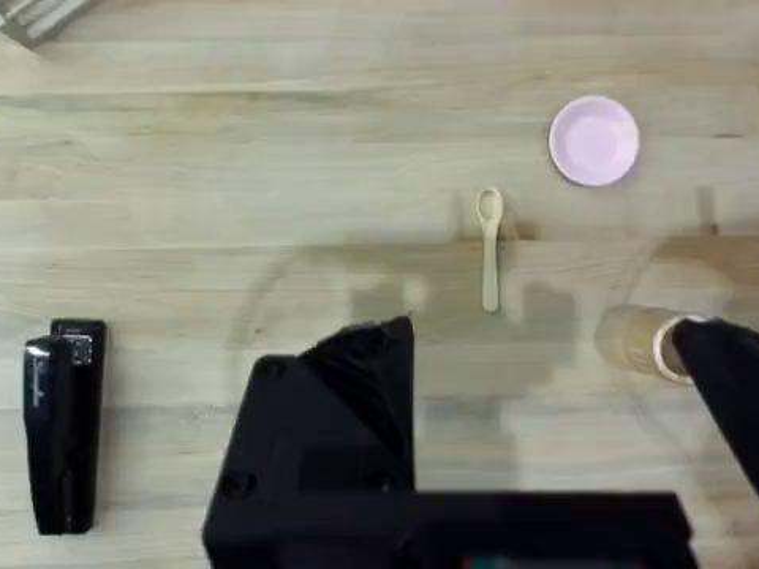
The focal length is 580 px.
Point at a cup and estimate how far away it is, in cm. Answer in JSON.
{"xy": [639, 339], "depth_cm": 48.5}
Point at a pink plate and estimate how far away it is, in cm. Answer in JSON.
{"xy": [593, 139], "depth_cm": 51.0}
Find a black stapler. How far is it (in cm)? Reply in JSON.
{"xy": [64, 425], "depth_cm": 44.4}
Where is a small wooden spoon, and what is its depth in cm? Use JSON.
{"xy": [490, 255], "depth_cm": 50.8}
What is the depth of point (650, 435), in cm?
51.6
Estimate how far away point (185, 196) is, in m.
0.500
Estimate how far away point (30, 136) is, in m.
0.494
